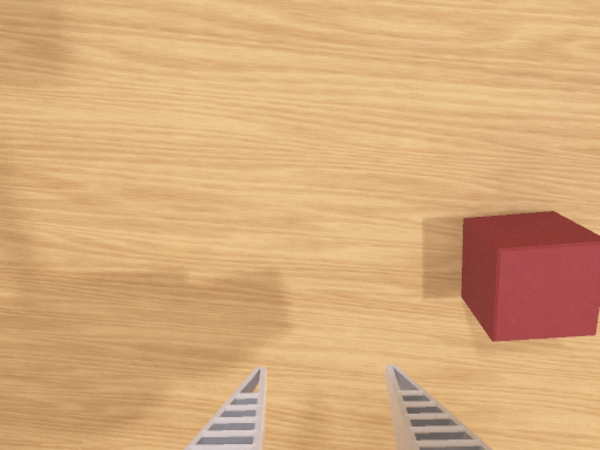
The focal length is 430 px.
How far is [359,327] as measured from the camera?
8.89 inches

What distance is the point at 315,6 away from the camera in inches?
7.05

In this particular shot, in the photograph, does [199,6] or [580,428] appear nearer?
[199,6]

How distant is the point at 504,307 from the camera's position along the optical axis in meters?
0.174

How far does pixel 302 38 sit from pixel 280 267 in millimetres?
106

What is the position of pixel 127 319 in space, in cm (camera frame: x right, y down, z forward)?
(-9.1, 5.0, 22.8)

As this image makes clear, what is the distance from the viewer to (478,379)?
23.4 centimetres

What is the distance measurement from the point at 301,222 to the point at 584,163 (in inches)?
5.16

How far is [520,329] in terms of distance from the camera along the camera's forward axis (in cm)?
17.7

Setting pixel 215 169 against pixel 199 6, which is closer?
pixel 199 6

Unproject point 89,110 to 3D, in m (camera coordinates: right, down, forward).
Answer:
(-0.094, -0.051, 0.195)

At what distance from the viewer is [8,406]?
0.813 ft

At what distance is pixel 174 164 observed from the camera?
20.1 centimetres

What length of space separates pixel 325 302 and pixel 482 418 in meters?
0.114

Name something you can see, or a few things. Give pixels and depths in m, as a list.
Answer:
- block (531, 275): 0.169 m

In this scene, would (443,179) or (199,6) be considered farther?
(443,179)

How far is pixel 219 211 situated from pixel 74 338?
0.109 meters

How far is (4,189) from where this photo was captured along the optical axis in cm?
20.7
